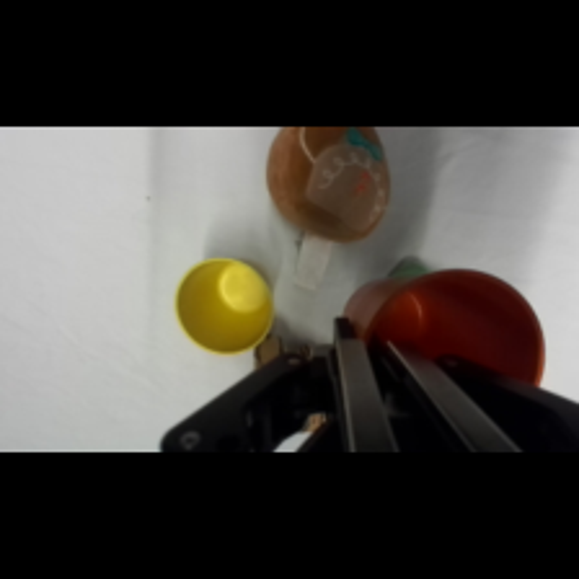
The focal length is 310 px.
Q: So how far away from us is the point at (x=528, y=241) in this picture?
A: Roughly 29.3 cm from the viewpoint.
Q: Is the camera more than 20 cm away from the point at (x=342, y=267)?
A: Yes.
Q: Is the separation between the point at (x=435, y=146) and the camera under 50 cm?
A: Yes.
Q: So which is further, the point at (x=161, y=148) or the point at (x=360, y=407)?
A: The point at (x=161, y=148) lies farther out.
Q: How far from the camera would you say the point at (x=373, y=254) is?
A: Close to 30.5 cm.
Q: What's the distance to the point at (x=125, y=179) from the camera position?
A: The depth is 30.4 cm.
Q: What's the spatial distance between the point at (x=360, y=407) and the point at (x=342, y=267)?
A: They're about 23.8 cm apart.
Q: Q: distance between the point at (x=435, y=146) and the point at (x=125, y=179)?
A: About 29.2 cm apart.
